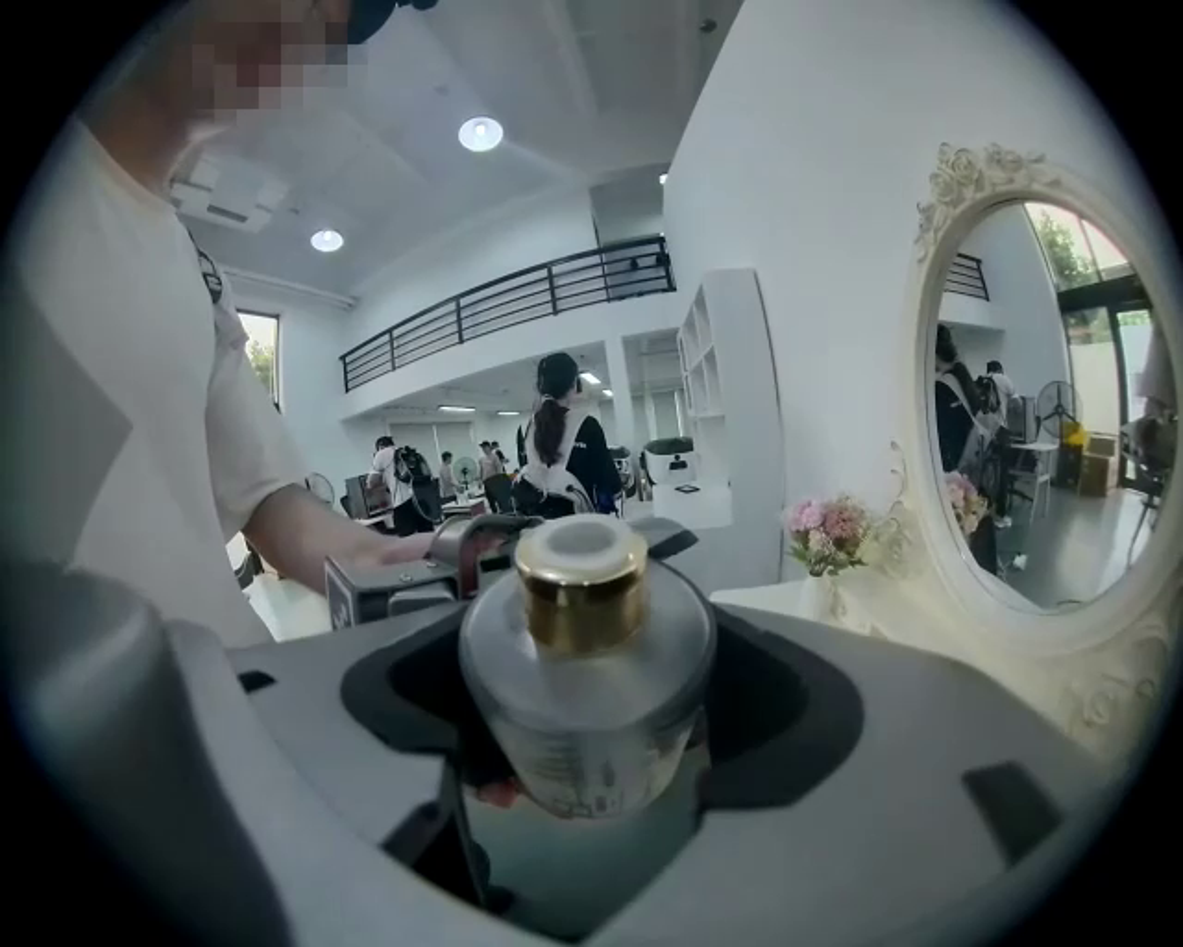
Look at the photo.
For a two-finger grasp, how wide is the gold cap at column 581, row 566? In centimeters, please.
3.2 centimeters.

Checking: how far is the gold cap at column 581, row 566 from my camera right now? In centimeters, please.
7.0 centimeters.

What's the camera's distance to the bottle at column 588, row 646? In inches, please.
2.8 inches.

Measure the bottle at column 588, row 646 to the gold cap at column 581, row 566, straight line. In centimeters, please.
2.4 centimeters.

